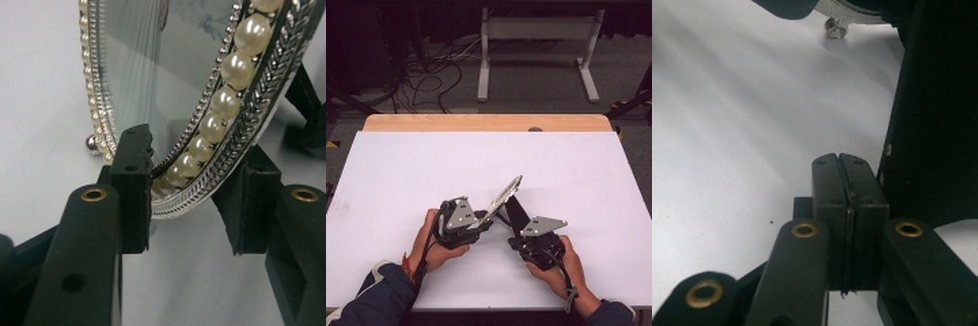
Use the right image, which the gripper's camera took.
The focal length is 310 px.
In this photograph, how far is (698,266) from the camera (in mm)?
108

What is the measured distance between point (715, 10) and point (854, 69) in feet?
0.301

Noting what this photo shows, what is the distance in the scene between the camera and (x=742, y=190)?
12.2 cm

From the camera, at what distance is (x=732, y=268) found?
108 mm

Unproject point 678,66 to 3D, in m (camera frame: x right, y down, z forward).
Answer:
(-0.070, -0.049, 0.157)

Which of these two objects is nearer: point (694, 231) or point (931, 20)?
point (931, 20)

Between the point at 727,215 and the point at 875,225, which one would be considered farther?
the point at 727,215

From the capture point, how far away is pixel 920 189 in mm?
88

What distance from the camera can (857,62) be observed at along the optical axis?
0.155 meters

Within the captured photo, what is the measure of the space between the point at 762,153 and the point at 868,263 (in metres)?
0.069

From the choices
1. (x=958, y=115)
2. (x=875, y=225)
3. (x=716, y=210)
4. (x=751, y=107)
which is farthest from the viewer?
(x=751, y=107)

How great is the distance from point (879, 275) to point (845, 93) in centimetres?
9.1

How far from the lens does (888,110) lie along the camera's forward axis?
5.51 inches

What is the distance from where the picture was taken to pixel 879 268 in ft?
0.252

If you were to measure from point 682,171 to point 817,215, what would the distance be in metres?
0.076

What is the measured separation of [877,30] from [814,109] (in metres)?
0.063

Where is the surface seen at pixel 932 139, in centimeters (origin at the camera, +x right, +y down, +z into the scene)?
(3.8, -0.8, 10.0)

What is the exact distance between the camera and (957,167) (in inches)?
4.09

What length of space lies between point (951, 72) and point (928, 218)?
44mm

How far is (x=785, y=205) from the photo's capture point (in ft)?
0.389

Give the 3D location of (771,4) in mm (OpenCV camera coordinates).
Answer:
(-14, -51, 100)

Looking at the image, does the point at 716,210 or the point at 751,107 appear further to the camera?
the point at 751,107

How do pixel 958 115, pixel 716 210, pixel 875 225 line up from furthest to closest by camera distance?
pixel 716 210 > pixel 958 115 > pixel 875 225
